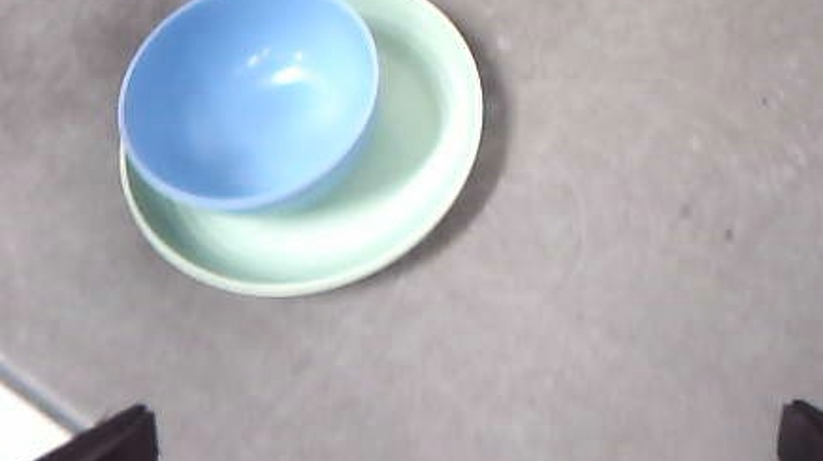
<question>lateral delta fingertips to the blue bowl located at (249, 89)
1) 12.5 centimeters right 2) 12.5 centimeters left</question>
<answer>2</answer>
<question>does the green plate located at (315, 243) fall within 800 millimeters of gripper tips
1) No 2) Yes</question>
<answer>2</answer>
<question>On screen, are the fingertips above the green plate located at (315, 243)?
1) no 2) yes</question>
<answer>1</answer>
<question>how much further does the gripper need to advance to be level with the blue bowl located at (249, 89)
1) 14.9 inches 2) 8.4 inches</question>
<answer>1</answer>
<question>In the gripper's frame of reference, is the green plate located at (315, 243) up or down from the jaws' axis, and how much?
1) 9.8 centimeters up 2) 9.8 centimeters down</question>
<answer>2</answer>
